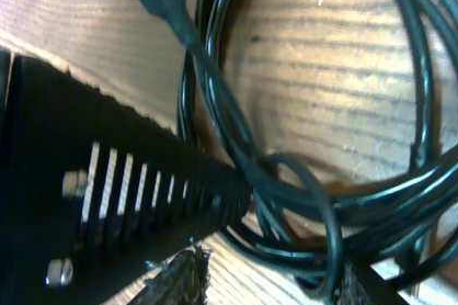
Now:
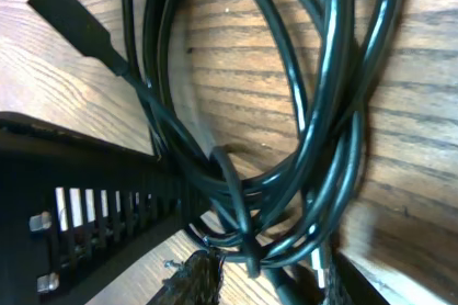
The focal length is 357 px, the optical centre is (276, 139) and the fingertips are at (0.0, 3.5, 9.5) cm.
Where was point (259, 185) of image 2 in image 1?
[353, 200]
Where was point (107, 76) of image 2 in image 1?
[114, 58]
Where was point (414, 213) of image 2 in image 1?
out of view
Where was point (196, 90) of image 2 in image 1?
[256, 82]
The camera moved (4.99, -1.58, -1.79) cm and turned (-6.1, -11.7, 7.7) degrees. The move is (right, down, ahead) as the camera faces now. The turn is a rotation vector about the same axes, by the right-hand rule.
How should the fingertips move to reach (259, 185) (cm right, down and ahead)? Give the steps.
Same point in image 1: (353, 200)
Lens distortion: small
With the camera's turn undone = (353, 200) rotated by (6.1, 11.7, -7.7) degrees = (438, 148)
Parallax in x = 438 - 259 = 179 px
Pixels from centre = 438 - 276 = 162 px
Depth = (focal length * move right - pixels from centre * move ahead) / parallax = (357 * 4.99 - 162 * (-1.79)) / 179 = (1781.43 - (-289.98)) / 179 = 2071.41 / 179 = 11.6 cm
Right of the camera = (x - centre x) * depth / focal length = (259 - 276) * 11.6 / 357 = -0.6 cm
Down from the camera = (y - centre y) * depth / focal length = (185 - 139) * 11.6 / 357 = 1.5 cm
Offset = (right, down, depth) - fingertips = (-0.6, 1.5, 11.6) - (0.0, 3.5, 9.5) = (-0.6, -2.0, 2.1) cm
Is that point where the fingertips would close? no
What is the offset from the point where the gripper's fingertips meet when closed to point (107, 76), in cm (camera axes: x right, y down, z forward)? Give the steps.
Same point in image 1: (114, 58)
Lens distortion: small
With the camera's turn undone = (114, 58) rotated by (6.1, 11.7, -7.7) degrees = (181, 41)
Parallax in x = 181 - 107 = 74 px
Pixels from centre = 181 - 276 = -95 px
Depth = (focal length * move right - pixels from centre * move ahead) / parallax = (357 * 4.99 - (-95) * (-1.79)) / 74 = (1781.43 - 170.05) / 74 = 1611.38 / 74 = 21.8 cm
Right of the camera = (x - centre x) * depth / focal length = (107 - 276) * 21.8 / 357 = -10.3 cm
Down from the camera = (y - centre y) * depth / focal length = (76 - 139) * 21.8 / 357 = -3.8 cm
Offset = (right, down, depth) - fingertips = (-10.3, -3.8, 21.8) - (0.0, 3.5, 9.5) = (-10.3, -7.3, 12.3) cm
Is that point where the fingertips would close? no
